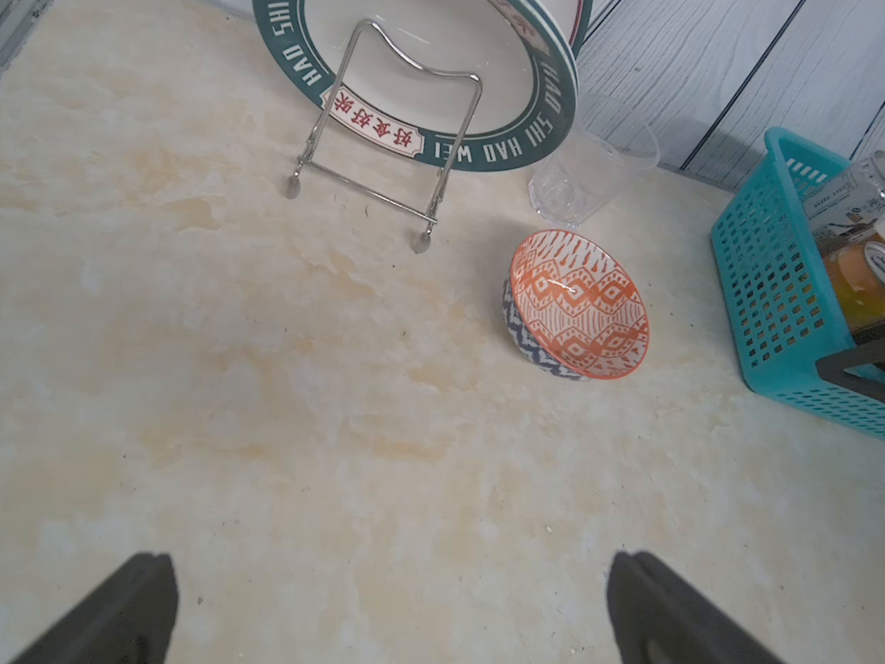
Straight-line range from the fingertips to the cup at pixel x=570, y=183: 39 centimeters.
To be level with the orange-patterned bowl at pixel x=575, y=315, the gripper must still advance 27 centimeters.
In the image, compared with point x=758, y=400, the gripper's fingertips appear lower.
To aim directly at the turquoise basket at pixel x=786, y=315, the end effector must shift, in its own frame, down.
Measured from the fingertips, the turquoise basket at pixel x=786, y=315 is 44 centimeters away.
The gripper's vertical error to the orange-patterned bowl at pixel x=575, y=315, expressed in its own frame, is 10 centimeters down.
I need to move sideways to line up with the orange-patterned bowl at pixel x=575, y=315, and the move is 16 centimeters to the right.
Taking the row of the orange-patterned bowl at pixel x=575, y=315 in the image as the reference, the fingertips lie below it.
